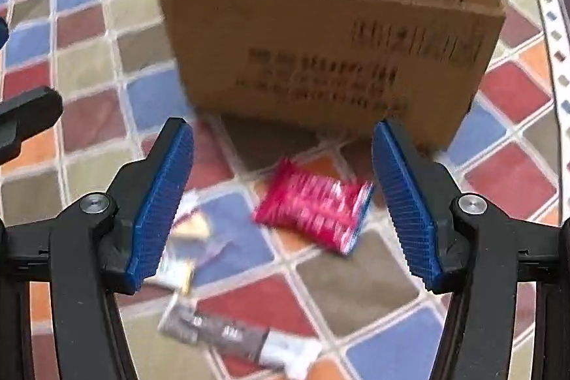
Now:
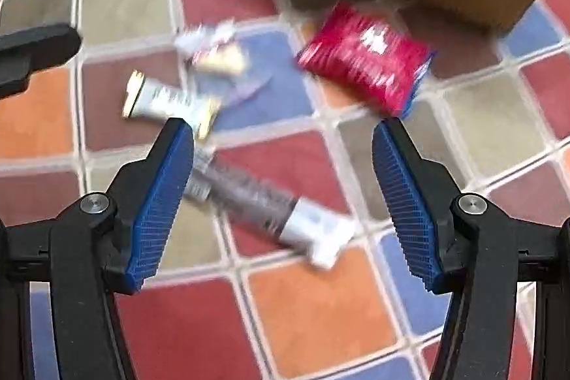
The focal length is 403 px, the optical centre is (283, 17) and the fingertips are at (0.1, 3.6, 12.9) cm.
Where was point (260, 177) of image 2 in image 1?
[235, 319]
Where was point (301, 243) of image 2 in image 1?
[277, 365]
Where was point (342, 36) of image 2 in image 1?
[288, 190]
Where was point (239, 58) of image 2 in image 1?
[204, 224]
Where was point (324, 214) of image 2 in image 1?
[293, 340]
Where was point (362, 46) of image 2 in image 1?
[307, 195]
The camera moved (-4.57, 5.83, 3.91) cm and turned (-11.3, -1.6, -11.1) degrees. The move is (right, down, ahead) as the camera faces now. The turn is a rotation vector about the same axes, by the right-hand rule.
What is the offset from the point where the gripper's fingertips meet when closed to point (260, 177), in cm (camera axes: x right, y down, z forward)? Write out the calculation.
In image 1: (235, 319)
Lens distortion: too large to triangulate
Estimated depth: about 21.3 cm
Right of the camera: about -1.3 cm
Down from the camera: about 9.0 cm
Offset = (right, down, depth) - fingertips = (-1.3, 9.0, 21.3) - (0.1, 3.6, 12.9) = (-1.4, 5.4, 8.4) cm
If I closed now, would that point be between the fingertips? no
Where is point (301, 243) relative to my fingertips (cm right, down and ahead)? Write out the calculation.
In image 1: (277, 365)
Lens distortion: too large to triangulate
Estimated depth: about 18.3 cm
Right of the camera: about 0.9 cm
Down from the camera: about 11.6 cm
Offset = (right, down, depth) - fingertips = (0.9, 11.6, 18.3) - (0.1, 3.6, 12.9) = (0.8, 8.0, 5.4) cm
If I closed now, would that point be between the fingertips? no
